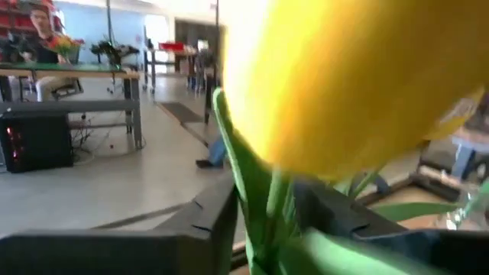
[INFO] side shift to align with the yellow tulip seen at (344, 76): Right 1cm.
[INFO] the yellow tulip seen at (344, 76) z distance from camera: 5cm.
